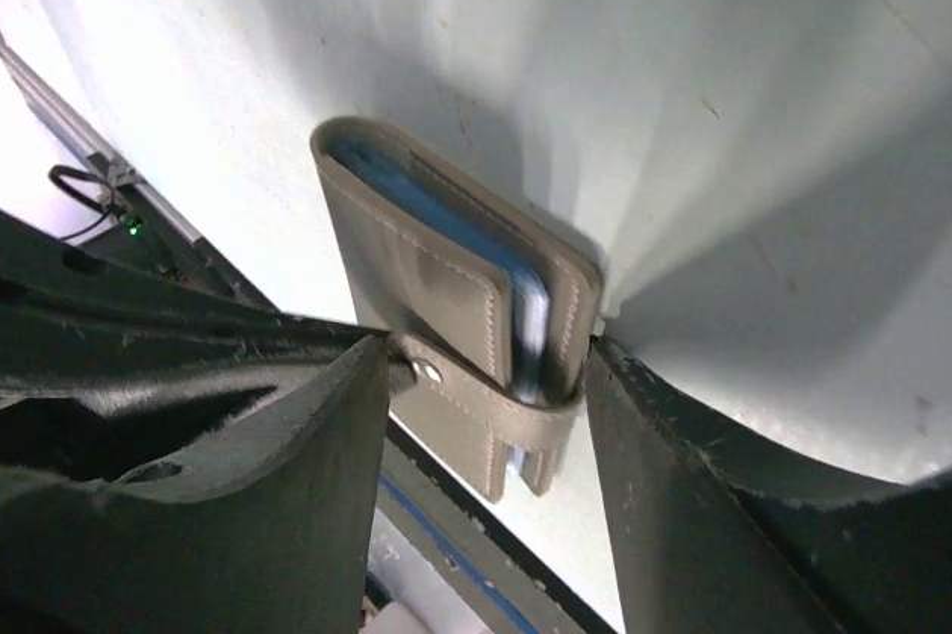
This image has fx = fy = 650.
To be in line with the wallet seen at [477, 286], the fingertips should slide 0.2 centimetres to the left.
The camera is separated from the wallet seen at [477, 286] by 13.2 centimetres.
